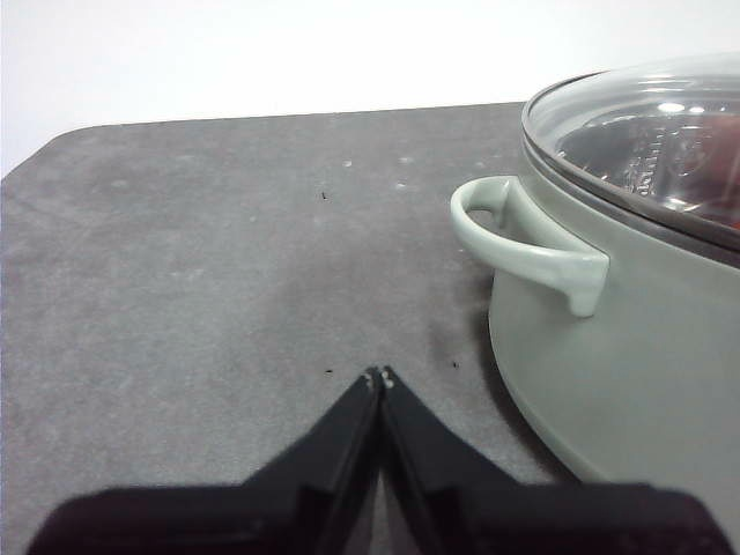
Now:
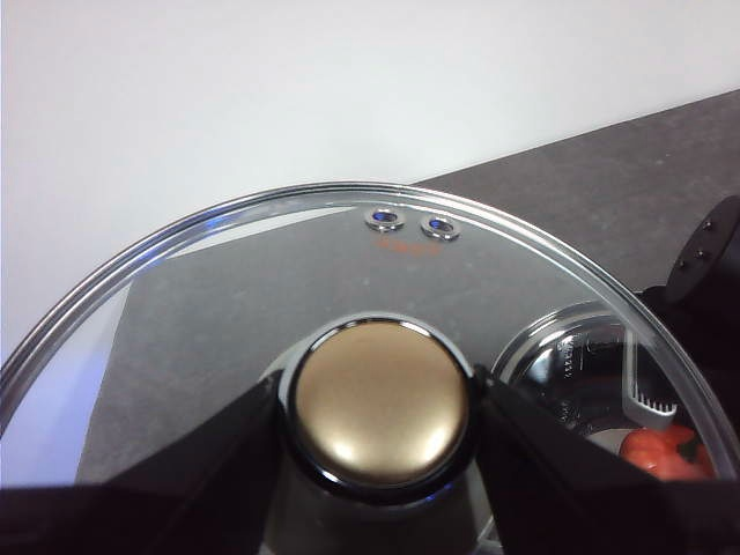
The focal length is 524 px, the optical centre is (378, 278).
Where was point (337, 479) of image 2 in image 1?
moved
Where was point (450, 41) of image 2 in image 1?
out of view
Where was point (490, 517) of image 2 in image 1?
moved
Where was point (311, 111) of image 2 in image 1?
out of view
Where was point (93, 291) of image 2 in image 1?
moved
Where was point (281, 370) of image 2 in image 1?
on the gripper
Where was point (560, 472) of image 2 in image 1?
on the gripper
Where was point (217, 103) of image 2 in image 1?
out of view
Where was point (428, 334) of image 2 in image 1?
moved
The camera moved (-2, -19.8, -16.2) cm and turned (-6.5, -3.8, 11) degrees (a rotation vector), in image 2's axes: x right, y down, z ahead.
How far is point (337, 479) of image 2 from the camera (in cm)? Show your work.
In image 1: it moved, so can't triangulate
Depth by eye ≈ 9.9 cm
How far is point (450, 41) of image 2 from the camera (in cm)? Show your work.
In image 1: out of view, so can't triangulate
Depth by eye ≈ 72.4 cm
